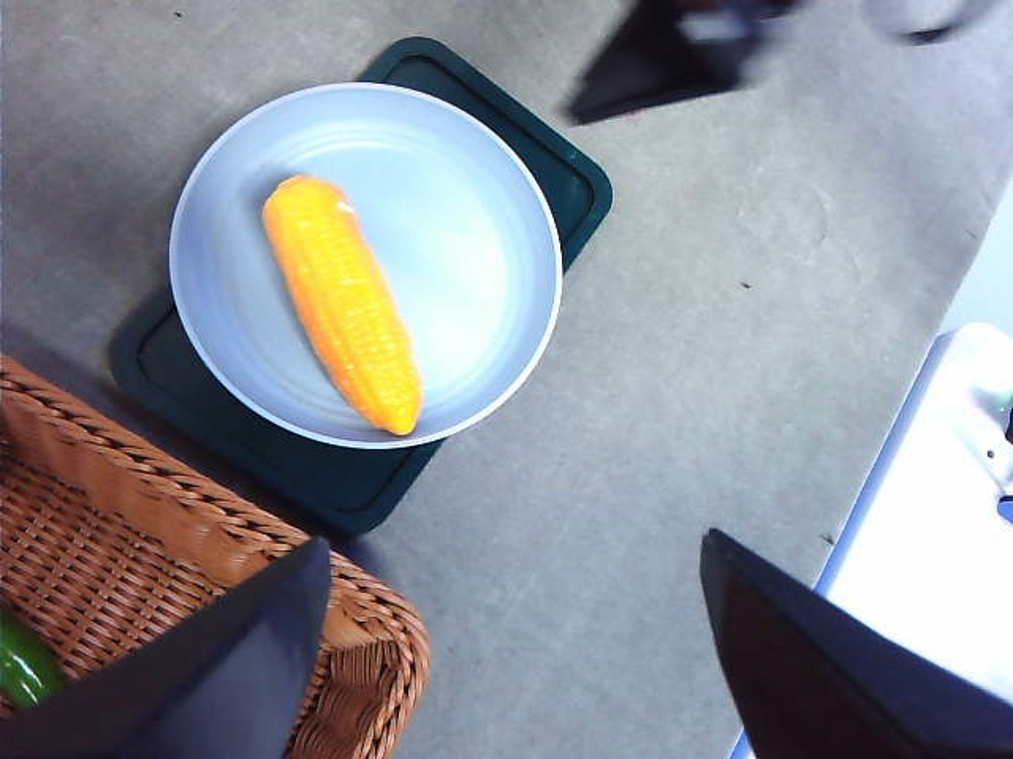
| the corn_width | 2 in |
| the plate span across | 8 in |
| the corn overall length | 6 in |
| the basket depth (from camera) | 14 in |
| 3D distance between the green pepper at column 29, row 668 and the plate at column 455, row 220 | 12 in |
